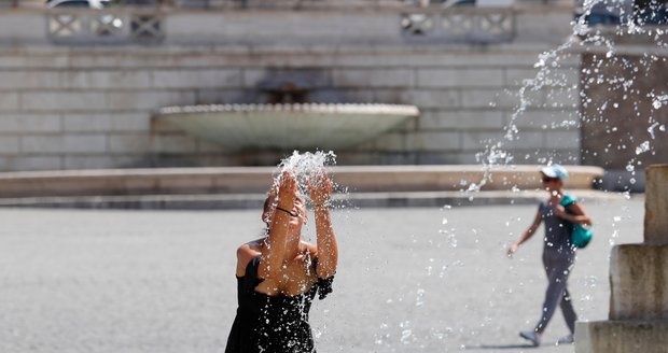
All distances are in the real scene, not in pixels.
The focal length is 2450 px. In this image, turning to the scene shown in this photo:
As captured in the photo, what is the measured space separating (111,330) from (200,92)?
1121 inches

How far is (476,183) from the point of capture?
4237cm

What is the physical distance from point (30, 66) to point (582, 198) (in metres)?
12.3

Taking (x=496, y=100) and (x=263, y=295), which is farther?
(x=496, y=100)

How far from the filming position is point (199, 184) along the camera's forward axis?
1562 inches

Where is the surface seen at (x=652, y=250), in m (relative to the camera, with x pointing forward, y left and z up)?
(10.55, -1.37, -0.32)

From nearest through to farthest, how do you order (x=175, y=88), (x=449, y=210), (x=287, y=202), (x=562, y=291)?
(x=287, y=202)
(x=562, y=291)
(x=449, y=210)
(x=175, y=88)

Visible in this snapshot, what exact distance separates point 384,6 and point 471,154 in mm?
3331

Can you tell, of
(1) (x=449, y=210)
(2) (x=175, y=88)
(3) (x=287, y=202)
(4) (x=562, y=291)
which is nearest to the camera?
(3) (x=287, y=202)

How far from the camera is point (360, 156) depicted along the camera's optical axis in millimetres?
47330

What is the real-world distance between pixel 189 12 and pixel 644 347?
120 feet

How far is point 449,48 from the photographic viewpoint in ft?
155

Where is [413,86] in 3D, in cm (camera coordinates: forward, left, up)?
(4758, -154, 175)

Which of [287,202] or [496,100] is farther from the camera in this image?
[496,100]

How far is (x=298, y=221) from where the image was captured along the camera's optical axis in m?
10.7

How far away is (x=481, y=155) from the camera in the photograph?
47.4 metres

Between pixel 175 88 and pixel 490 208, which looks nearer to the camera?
pixel 490 208

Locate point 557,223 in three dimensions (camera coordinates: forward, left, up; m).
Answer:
(18.30, -1.67, -0.35)

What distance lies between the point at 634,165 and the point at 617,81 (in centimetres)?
198

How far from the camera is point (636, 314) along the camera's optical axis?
35.1ft

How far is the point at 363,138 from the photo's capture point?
46.3 m

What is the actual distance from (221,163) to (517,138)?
577 cm

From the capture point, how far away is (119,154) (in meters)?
47.1
